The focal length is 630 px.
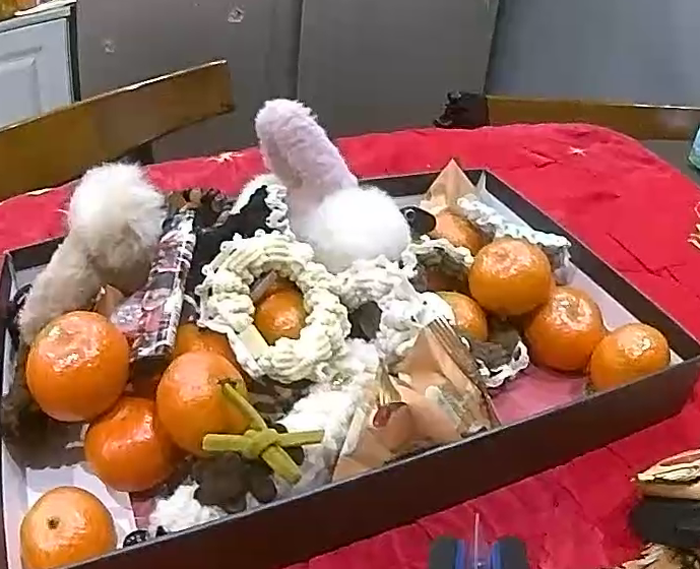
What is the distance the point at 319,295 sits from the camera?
0.263m

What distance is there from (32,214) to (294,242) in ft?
0.902

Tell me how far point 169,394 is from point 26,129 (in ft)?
1.947

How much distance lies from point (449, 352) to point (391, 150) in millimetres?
318

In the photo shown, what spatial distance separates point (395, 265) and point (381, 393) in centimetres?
9.0

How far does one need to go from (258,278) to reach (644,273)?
266 millimetres

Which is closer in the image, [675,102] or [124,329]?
[124,329]

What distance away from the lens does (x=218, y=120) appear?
124.5 cm

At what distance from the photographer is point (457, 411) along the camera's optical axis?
0.786 ft

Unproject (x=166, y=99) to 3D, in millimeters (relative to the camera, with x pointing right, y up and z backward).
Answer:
(-236, 236, -740)

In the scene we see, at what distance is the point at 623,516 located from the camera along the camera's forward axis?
22.7 centimetres

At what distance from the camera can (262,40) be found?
1187mm

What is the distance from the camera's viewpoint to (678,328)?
10.97 inches

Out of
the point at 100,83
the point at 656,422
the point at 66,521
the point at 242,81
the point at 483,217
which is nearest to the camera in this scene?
the point at 66,521

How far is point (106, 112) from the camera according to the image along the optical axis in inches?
27.95

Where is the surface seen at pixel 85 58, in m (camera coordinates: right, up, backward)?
(-0.520, 0.445, -1.073)

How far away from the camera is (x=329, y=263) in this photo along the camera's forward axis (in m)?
0.280

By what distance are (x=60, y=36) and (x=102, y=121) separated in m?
0.900

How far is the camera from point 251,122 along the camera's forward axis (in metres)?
1.274

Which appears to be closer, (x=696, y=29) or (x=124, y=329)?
(x=124, y=329)

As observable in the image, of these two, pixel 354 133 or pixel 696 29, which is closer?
pixel 696 29

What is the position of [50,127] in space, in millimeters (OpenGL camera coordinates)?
(-365, 198, -675)

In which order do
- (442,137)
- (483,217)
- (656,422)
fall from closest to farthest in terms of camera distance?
1. (656,422)
2. (483,217)
3. (442,137)
